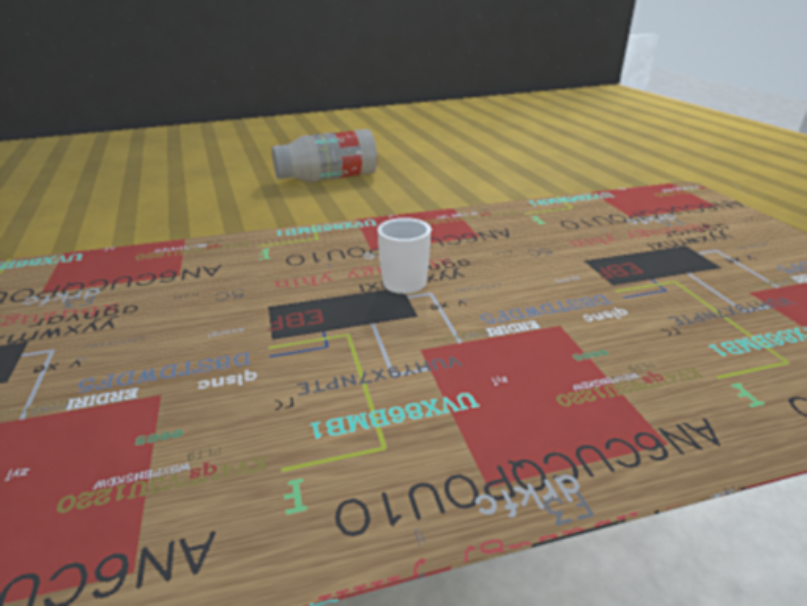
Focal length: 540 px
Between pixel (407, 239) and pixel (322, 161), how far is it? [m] 0.215 metres
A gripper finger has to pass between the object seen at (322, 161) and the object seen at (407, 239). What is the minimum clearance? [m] 0.184 metres
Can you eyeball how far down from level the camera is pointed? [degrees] 32°
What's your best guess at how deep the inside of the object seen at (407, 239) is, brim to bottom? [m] 0.034 metres
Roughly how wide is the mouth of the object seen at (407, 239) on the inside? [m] 0.028 metres
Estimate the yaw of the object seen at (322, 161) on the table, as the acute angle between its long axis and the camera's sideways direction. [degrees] 22°
